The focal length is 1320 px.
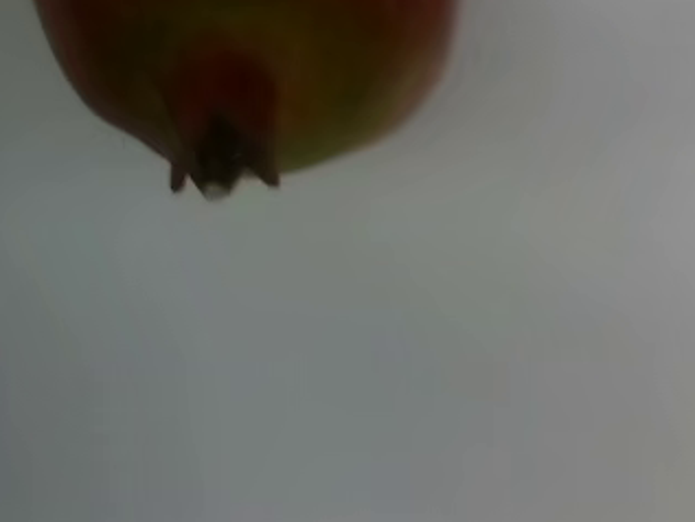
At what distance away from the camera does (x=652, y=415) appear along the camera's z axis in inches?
10.39

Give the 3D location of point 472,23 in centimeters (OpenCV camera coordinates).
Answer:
(2.4, -4.5, 25.1)

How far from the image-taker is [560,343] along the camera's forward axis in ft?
0.87

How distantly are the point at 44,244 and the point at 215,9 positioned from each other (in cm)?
10.7

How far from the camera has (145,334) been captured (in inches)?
10.60

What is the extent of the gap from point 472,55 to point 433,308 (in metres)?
0.05

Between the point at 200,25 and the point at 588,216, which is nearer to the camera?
the point at 200,25

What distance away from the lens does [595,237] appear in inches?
10.29

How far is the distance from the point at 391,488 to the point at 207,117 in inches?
4.86

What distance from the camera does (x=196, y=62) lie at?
17.3cm

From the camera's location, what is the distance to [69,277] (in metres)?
0.27

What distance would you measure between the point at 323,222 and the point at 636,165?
0.06 metres

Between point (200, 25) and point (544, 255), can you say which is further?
point (544, 255)

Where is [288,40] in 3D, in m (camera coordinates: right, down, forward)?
(-0.008, -0.029, 0.175)

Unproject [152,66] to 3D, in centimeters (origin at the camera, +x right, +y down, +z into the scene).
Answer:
(-2.6, -2.6, 17.6)

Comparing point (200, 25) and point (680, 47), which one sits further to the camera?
point (680, 47)

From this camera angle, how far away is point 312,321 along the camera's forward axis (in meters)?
0.27

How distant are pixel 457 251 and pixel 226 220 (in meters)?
0.05

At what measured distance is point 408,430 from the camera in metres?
0.27

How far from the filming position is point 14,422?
280 millimetres

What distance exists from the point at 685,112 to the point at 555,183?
2.7 cm
